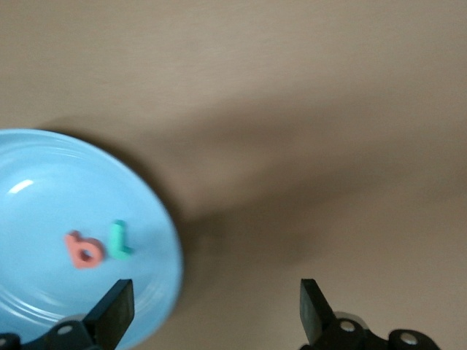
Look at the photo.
### my fingertips and the blue plate at pixel (x=62, y=186), less than 10 cm apart?
No

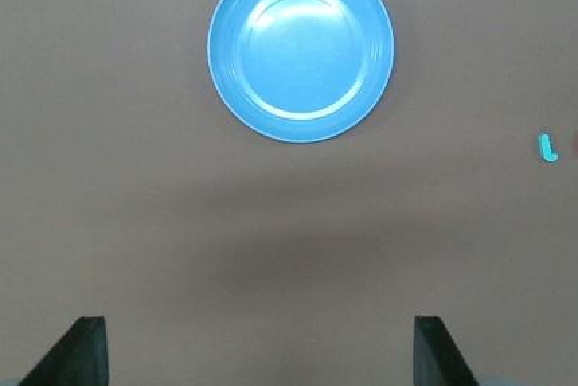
### my fingertips and the blue plate at pixel (x=300, y=43), less than 23 cm apart?
No

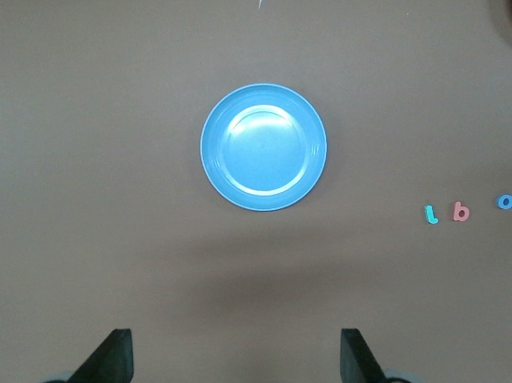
### my fingertips and the blue plate at pixel (x=263, y=146), less than 70 cm apart?
Yes

